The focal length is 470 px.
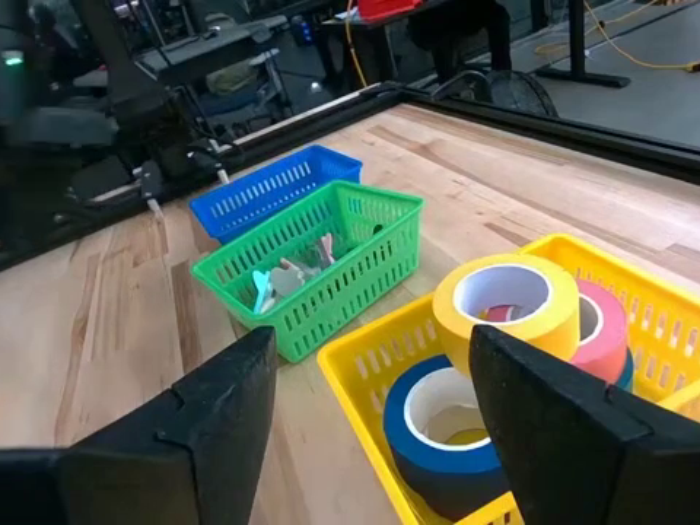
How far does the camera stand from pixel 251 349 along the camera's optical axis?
92 millimetres

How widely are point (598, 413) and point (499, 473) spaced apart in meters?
0.120

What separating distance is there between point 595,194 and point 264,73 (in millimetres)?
3238

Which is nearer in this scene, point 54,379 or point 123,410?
point 123,410

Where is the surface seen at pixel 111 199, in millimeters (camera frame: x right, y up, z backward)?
(-368, 98, -716)

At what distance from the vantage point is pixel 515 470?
8.7 cm

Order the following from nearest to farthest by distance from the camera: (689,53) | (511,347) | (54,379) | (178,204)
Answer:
(511,347) < (54,379) < (178,204) < (689,53)

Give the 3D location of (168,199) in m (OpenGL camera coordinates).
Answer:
(-0.266, 0.093, -0.682)

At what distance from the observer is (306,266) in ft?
1.310

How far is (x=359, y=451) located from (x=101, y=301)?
0.353 meters

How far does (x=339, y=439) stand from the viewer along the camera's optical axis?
261 mm

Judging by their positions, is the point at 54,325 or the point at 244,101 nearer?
the point at 54,325

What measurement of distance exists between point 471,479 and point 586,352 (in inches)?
2.94

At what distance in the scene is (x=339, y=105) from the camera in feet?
2.600

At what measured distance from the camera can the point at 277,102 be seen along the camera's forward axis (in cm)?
332.7

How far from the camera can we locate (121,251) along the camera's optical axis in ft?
1.896

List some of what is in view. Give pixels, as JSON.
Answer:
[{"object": "tape", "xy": [505, 311]}]

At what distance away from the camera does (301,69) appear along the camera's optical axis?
11.893 ft
